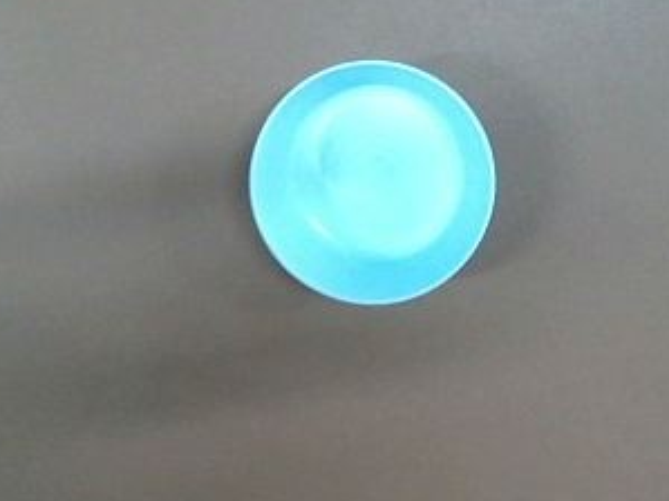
Please work out how wide the light blue bowl is. (in centimeters) Just the number.
12.3

